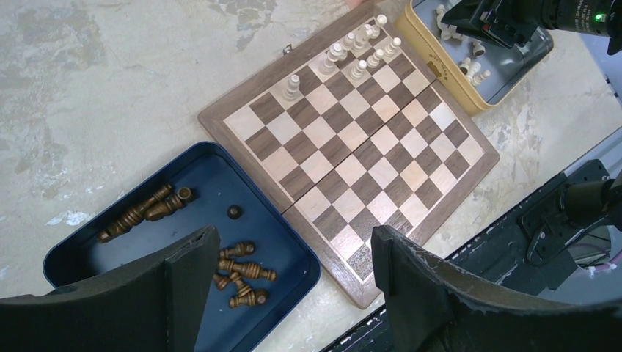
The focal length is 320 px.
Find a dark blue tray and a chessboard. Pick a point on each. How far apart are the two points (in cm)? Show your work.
Dark blue tray: pixel (204, 170), depth ≈ 35.4 cm
Chessboard: pixel (366, 154), depth ≈ 38.5 cm
Gap in the image plane ≈ 18.8 cm
Depth gap = 38.5 − 35.4 = 3.1 cm
Straight-line distance = √(gap in the image plane² + depth gap²) = √(18.8² + 3.1²) = 19.1 cm
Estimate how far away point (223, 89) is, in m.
0.381
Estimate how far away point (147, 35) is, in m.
0.369
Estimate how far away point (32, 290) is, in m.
0.299
